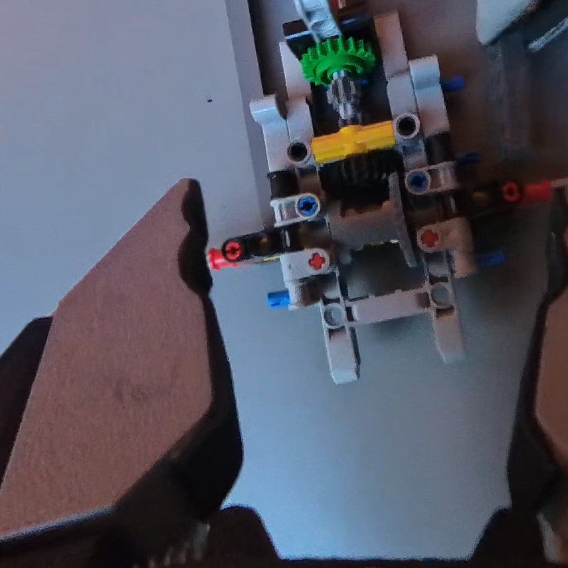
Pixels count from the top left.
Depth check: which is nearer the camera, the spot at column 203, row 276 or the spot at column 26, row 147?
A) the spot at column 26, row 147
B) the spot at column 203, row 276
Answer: B
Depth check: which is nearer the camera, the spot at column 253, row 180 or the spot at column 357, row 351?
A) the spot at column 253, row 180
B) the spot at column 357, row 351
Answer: B
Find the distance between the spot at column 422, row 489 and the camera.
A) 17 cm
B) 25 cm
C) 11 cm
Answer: A
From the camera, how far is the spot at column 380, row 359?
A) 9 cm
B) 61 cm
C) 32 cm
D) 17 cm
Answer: D
